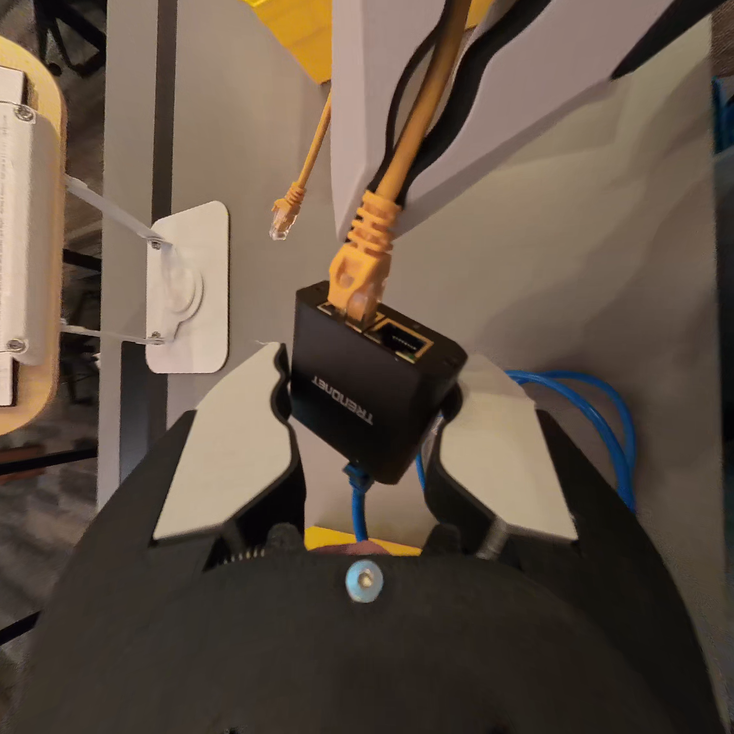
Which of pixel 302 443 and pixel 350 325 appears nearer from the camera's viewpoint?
pixel 350 325

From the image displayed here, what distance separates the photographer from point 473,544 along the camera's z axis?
67mm

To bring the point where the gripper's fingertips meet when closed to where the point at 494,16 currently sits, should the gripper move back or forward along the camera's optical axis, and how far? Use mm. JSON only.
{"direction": "back", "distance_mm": 69}

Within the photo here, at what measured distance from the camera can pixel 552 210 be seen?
0.246 metres

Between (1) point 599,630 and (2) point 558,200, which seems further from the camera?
(2) point 558,200

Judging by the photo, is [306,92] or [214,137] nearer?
[306,92]

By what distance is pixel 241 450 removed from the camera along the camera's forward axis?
0.076m

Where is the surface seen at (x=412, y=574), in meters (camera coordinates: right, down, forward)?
(0.007, 0.033, 0.050)

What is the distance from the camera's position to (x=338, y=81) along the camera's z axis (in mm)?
65

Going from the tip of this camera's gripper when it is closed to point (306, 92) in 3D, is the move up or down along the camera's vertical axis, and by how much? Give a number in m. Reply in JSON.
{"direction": "up", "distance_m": 0.303}

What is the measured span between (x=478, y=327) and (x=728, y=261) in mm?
188

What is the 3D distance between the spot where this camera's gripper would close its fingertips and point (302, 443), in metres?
0.235

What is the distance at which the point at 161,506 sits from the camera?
0.064 metres

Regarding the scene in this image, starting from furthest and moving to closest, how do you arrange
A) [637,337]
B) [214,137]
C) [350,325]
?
[214,137] > [637,337] > [350,325]

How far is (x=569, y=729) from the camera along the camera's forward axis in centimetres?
3.6

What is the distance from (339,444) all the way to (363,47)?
0.333 ft

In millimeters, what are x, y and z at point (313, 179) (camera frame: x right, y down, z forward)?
(-60, -210, 345)

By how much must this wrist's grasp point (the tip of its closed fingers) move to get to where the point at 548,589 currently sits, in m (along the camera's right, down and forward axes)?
(0.030, 0.047, -0.092)

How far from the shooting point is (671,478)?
211mm

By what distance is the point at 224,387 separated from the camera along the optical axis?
0.319ft

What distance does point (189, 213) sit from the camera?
0.428 metres

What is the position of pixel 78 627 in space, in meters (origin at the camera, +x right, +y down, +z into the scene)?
(-0.044, 0.040, 0.047)

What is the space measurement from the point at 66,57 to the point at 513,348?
3129mm

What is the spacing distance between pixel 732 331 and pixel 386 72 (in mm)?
334

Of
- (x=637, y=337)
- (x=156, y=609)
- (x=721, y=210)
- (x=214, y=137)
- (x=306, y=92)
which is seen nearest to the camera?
(x=156, y=609)

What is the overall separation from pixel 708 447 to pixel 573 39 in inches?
10.41

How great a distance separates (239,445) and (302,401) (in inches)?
1.42
